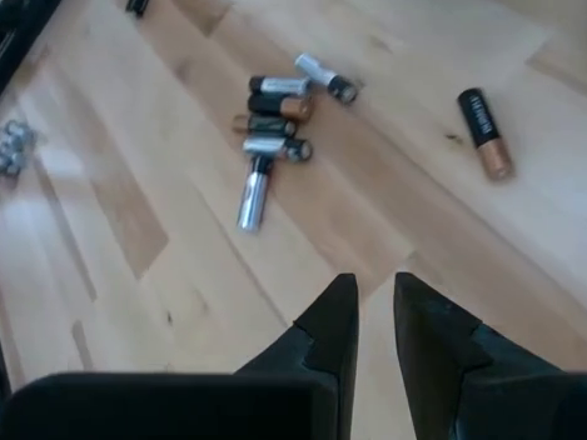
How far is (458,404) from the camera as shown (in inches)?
2.31

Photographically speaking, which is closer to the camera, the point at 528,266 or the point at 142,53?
the point at 528,266

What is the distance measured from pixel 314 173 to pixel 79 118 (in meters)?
0.312

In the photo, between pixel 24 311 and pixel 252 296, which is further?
pixel 24 311

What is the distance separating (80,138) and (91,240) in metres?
0.120

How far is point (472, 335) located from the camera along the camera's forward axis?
0.066 metres

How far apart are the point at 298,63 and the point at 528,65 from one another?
14.2cm

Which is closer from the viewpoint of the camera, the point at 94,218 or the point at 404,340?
the point at 404,340

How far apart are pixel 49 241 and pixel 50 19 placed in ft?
1.011

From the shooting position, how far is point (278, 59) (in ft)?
0.992

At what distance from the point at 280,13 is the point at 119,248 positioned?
0.766ft

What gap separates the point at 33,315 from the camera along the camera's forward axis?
1.354 feet

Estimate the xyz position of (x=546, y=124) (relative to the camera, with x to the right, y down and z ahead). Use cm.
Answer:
(12.6, -4.8, 18.9)

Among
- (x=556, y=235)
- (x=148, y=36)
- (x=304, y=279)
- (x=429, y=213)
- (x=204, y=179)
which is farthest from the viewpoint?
(x=148, y=36)

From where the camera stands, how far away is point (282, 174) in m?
0.277

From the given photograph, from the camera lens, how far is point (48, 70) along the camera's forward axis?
51.6 centimetres

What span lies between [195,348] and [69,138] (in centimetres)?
29.4

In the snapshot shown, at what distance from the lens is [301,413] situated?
0.118 feet

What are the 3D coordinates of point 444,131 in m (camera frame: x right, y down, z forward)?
(0.085, -0.049, 0.218)

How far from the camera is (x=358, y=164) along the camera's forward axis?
245 millimetres

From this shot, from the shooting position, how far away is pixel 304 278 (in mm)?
249

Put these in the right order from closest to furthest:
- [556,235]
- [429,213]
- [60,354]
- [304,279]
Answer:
[556,235]
[429,213]
[304,279]
[60,354]

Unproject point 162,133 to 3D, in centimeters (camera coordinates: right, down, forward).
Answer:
(-11.2, -7.5, 36.1)
